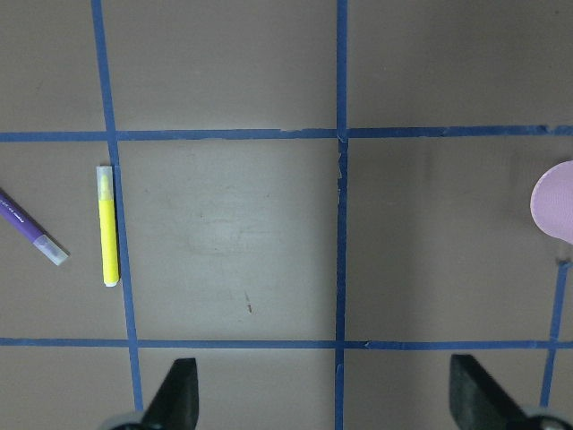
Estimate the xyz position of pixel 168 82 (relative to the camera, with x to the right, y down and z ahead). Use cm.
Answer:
(-12.2, -13.6, 42.2)

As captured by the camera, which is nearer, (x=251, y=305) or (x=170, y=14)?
(x=170, y=14)

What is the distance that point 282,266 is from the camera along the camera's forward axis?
46.1 centimetres

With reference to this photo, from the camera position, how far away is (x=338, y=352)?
1.582 ft

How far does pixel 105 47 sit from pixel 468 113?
0.371 metres

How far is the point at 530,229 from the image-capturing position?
442mm

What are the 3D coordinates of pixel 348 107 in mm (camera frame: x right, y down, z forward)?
(61, -111, 421)

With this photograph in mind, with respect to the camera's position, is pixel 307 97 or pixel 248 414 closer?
pixel 307 97

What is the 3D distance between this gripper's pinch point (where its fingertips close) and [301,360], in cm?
34.4

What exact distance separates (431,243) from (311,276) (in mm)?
135

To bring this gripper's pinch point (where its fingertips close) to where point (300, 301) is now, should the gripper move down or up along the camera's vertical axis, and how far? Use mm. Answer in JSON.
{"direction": "down", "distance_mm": 38}

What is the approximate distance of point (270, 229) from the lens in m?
0.452

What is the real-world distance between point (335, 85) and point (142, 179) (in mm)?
224

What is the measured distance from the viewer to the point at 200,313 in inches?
18.78

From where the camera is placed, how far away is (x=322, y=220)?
448 mm

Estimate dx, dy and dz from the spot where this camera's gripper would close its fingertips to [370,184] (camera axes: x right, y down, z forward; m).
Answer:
(0.073, -0.091, 0.277)

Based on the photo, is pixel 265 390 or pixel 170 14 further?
pixel 265 390

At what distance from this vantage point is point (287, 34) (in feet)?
1.337

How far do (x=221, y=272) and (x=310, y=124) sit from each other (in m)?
0.189

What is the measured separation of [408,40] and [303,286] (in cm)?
27.6

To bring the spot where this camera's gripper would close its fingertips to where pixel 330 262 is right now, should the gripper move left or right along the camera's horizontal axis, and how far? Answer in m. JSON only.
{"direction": "right", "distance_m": 0.034}

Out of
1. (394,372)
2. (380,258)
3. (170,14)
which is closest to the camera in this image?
(170,14)

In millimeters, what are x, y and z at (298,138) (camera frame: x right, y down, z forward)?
(10, -81, 430)

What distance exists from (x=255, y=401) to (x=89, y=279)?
0.792ft

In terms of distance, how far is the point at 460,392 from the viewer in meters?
0.137

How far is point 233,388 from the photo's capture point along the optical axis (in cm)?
49.8

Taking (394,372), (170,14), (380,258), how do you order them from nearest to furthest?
1. (170,14)
2. (380,258)
3. (394,372)
